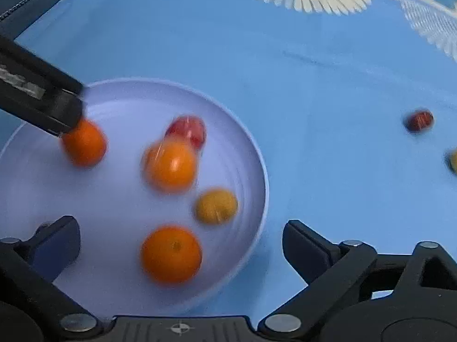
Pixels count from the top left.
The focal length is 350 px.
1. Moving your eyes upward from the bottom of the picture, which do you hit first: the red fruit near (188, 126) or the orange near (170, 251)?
the orange
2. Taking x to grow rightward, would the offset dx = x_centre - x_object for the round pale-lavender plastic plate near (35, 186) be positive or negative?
positive
